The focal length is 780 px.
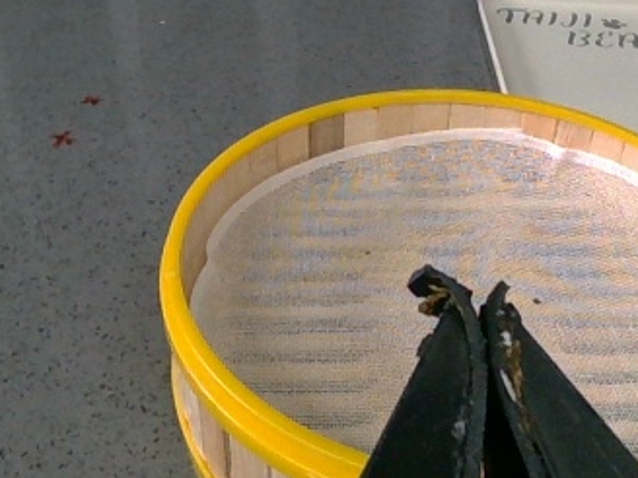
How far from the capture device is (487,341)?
0.088 meters

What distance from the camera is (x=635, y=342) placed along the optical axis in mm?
285

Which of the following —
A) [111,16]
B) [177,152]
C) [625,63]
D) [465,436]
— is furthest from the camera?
[111,16]

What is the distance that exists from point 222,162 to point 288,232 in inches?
1.68

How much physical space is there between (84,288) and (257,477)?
161mm

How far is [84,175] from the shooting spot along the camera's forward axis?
425mm

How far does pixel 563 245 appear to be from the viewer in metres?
0.329

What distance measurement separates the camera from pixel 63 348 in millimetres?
327

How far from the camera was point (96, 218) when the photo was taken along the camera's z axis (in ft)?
1.297

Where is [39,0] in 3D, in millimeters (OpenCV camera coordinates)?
(-222, -190, 625)

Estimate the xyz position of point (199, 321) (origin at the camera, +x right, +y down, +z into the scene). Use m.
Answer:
(-0.040, 0.027, 0.272)

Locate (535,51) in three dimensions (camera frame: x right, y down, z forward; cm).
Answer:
(16.3, -14.1, 56.3)

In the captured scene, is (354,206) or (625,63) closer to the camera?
(354,206)

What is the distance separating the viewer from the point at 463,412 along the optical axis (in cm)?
7.7

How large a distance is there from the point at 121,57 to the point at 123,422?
0.320 meters

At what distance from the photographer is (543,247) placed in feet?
1.078

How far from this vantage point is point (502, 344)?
0.087 metres

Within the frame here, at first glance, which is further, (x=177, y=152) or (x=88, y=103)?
(x=88, y=103)

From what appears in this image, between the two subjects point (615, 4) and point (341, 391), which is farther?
point (615, 4)

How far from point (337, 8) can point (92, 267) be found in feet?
1.140

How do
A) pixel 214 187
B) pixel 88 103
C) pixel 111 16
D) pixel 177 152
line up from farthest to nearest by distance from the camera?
1. pixel 111 16
2. pixel 88 103
3. pixel 177 152
4. pixel 214 187

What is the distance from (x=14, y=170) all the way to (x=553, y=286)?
11.43 inches

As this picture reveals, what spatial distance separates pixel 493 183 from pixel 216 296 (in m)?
0.146
